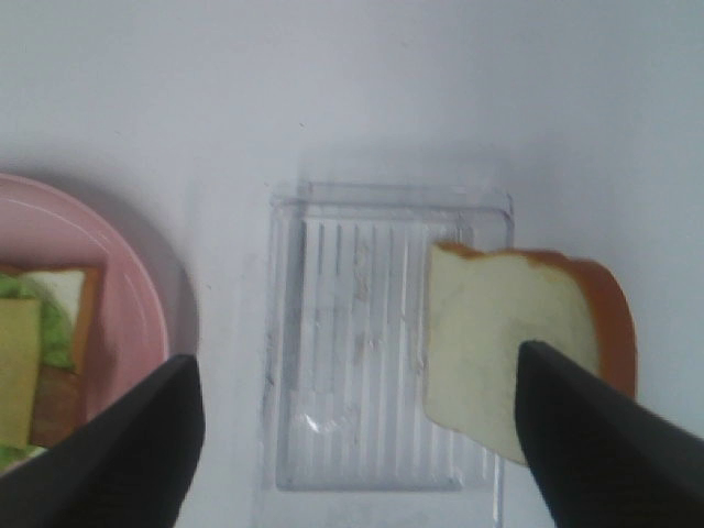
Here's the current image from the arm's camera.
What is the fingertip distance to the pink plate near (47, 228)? about 28.4cm
